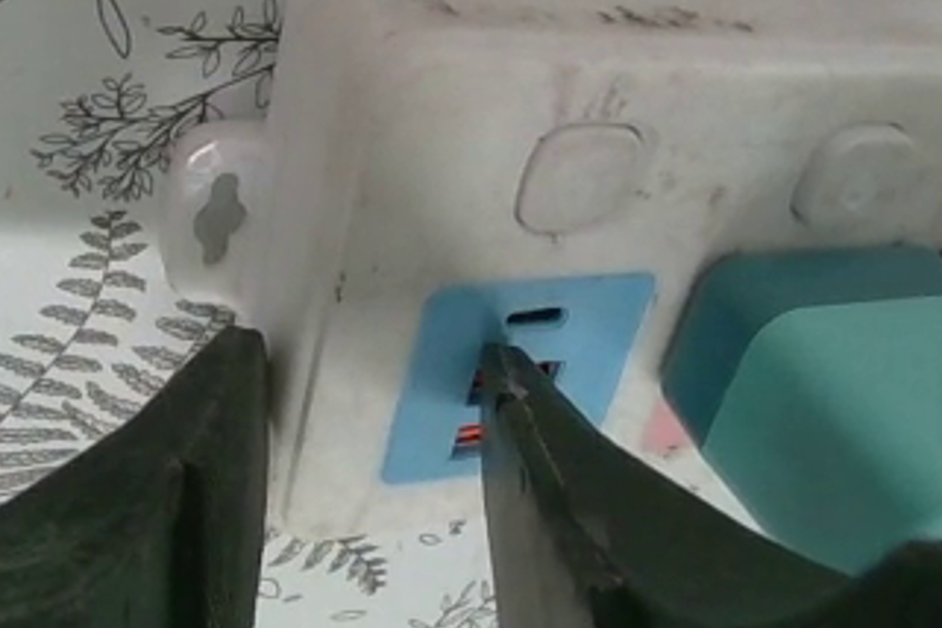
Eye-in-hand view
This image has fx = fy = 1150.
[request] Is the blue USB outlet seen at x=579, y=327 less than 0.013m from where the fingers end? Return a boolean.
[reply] false
